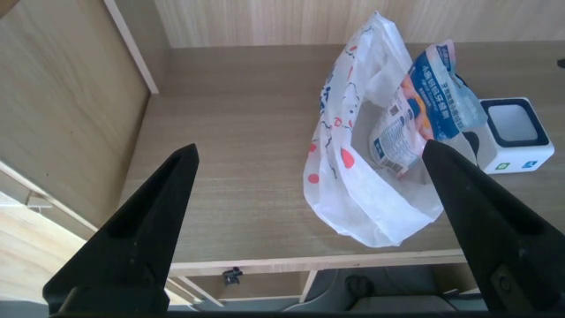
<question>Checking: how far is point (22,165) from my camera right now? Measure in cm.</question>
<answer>Approximately 28.9 cm.</answer>
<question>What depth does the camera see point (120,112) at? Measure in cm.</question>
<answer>Approximately 45.4 cm.</answer>
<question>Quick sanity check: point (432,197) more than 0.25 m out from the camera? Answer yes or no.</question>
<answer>Yes.</answer>
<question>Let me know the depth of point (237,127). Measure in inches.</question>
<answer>Approximately 19.4 in.</answer>
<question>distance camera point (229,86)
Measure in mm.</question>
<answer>Approximately 550 mm.</answer>
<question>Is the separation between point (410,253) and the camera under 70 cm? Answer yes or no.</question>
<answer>Yes.</answer>
